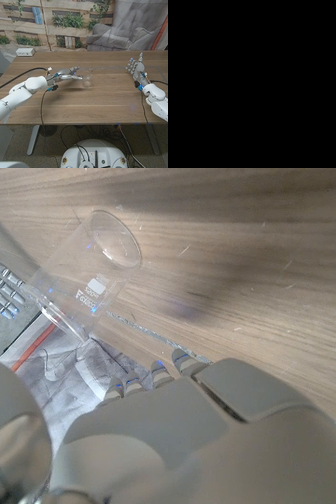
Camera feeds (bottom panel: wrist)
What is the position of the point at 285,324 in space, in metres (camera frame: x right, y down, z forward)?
(0.085, -0.008, 0.179)

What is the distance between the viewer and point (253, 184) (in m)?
0.114

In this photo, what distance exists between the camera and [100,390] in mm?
629

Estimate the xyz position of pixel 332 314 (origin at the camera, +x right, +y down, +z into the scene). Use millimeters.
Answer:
(98, -12, 152)

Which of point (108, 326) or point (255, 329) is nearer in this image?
point (255, 329)

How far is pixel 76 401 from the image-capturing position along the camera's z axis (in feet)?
2.055

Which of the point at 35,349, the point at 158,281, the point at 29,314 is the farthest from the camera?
the point at 29,314

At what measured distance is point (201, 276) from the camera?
184 millimetres

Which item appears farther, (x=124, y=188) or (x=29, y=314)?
(x=29, y=314)

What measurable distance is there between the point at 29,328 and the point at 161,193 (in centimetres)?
89.9

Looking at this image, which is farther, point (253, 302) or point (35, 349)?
point (35, 349)

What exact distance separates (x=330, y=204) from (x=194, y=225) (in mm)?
68

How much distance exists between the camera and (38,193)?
0.711 ft

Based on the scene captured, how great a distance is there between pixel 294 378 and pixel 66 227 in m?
0.292

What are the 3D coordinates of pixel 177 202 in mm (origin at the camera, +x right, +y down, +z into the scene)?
(5, -80, 141)

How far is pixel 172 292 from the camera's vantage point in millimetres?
228

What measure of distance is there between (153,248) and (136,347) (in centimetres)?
33.8

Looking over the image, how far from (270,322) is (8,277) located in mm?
460

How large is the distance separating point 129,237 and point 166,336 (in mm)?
169

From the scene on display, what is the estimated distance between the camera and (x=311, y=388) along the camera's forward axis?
22.9 centimetres

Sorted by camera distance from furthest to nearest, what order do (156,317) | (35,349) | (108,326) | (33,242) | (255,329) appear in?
1. (35,349)
2. (108,326)
3. (33,242)
4. (156,317)
5. (255,329)

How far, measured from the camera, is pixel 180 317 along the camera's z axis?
0.260 metres

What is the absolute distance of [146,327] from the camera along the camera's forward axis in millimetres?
351
